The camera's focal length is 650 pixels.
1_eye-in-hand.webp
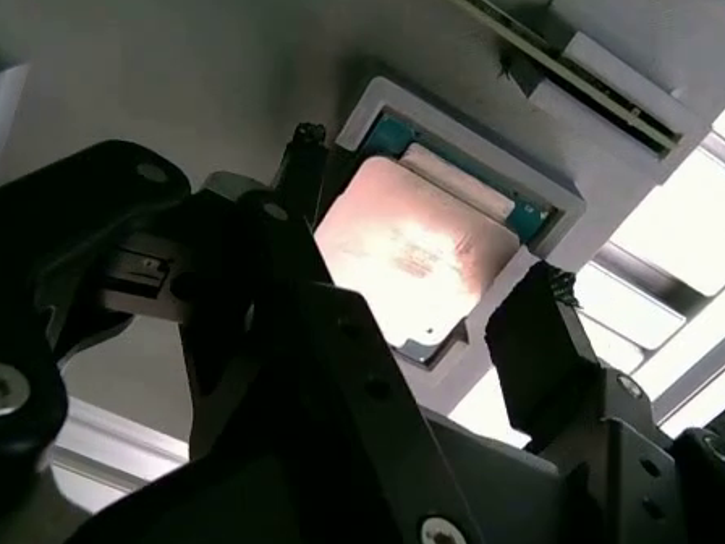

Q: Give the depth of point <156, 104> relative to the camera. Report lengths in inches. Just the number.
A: 5.9
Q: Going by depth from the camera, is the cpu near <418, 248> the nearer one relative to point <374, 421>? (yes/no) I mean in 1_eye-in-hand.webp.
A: no
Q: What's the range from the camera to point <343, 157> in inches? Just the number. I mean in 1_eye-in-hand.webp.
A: 5.7
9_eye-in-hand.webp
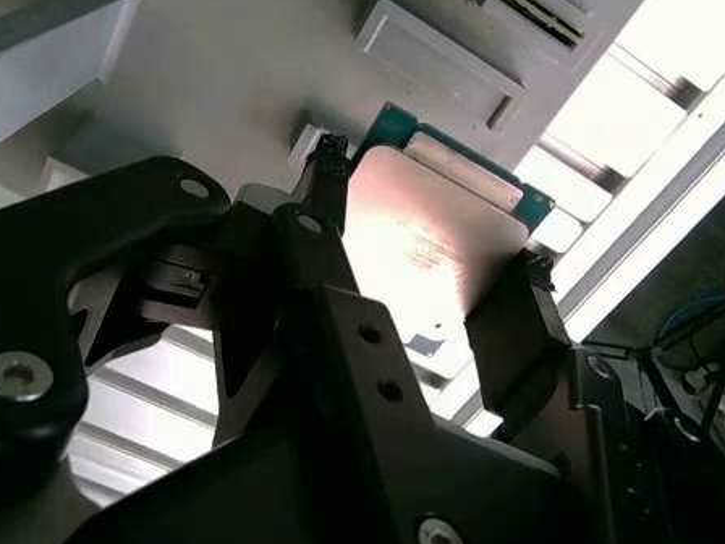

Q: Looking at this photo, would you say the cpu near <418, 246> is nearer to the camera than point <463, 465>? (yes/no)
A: no
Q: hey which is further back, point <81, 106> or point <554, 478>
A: point <81, 106>
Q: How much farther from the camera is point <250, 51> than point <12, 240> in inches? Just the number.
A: 5.5
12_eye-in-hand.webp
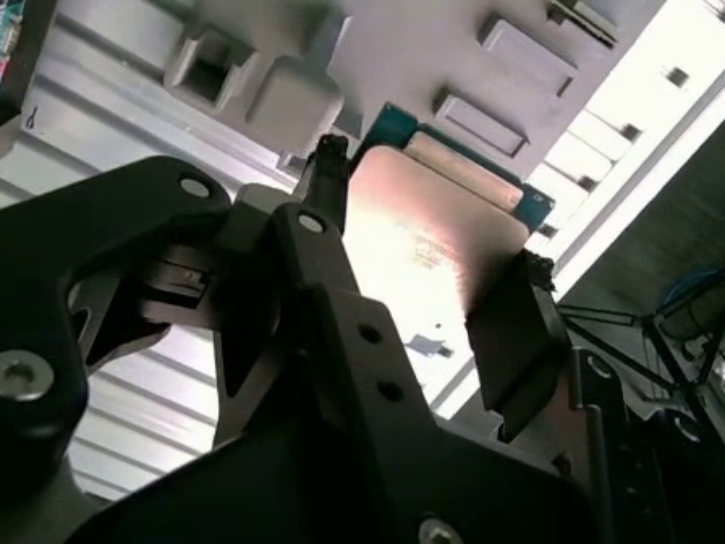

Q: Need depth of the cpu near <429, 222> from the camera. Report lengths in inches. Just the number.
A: 5.6
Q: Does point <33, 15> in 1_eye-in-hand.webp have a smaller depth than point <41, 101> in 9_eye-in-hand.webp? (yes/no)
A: yes
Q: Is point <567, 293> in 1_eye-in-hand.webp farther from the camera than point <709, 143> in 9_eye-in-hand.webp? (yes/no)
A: no
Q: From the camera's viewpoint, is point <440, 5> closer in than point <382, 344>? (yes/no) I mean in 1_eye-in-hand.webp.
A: no
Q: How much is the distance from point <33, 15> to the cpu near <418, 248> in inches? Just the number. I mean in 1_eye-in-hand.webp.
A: 3.9
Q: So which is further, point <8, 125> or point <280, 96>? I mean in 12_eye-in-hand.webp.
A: point <8, 125>
